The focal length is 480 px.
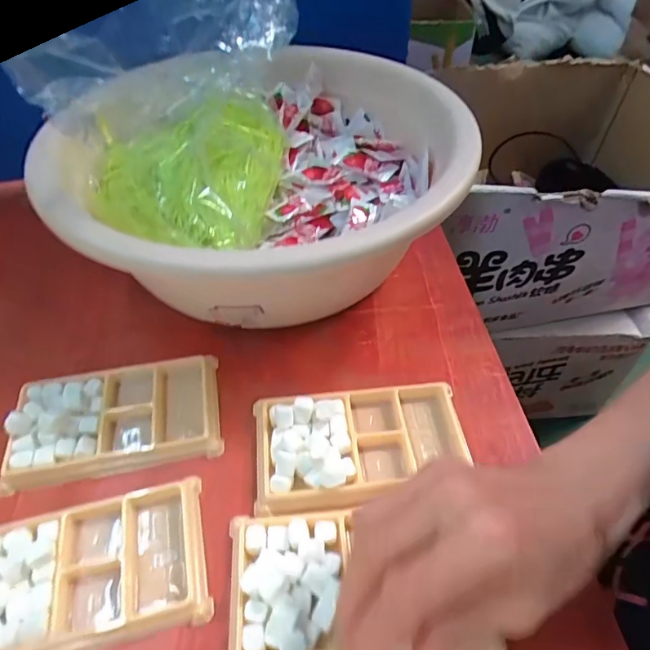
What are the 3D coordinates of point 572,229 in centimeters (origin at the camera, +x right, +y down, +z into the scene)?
(35.7, -13.8, 69.0)

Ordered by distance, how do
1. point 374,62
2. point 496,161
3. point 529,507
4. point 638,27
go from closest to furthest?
point 529,507 → point 374,62 → point 496,161 → point 638,27

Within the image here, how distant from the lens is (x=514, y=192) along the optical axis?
63.9 cm

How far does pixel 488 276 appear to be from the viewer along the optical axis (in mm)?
749

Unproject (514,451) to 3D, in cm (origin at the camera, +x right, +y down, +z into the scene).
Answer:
(12.5, 8.3, 31.5)

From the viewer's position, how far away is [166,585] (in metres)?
0.261

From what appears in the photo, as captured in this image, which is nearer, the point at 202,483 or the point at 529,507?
the point at 529,507

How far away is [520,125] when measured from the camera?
111.6cm

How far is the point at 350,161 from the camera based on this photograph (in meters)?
0.442

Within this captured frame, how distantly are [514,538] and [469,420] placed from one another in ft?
0.495

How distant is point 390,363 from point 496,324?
0.586 metres

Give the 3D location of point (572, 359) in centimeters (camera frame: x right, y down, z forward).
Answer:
(47.9, 6.7, 92.5)

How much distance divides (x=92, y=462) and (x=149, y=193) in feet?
0.634

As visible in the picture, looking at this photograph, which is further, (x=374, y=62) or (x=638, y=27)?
(x=638, y=27)

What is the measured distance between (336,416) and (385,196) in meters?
0.190

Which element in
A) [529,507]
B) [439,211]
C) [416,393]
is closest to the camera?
[529,507]

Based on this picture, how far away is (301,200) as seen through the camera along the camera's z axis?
390mm

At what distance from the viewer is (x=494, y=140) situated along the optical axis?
1.116 m

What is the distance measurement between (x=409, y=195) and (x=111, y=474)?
300 millimetres

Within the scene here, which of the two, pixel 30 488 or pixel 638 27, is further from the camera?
pixel 638 27

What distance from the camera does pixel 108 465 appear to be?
0.301 m

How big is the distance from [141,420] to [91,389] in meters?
0.040

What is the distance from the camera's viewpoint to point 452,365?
360 mm
